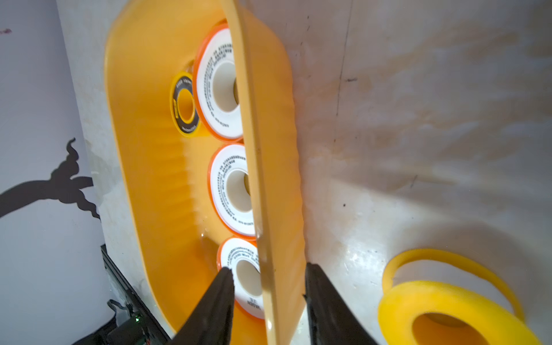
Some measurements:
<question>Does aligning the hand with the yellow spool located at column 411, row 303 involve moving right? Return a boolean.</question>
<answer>true</answer>
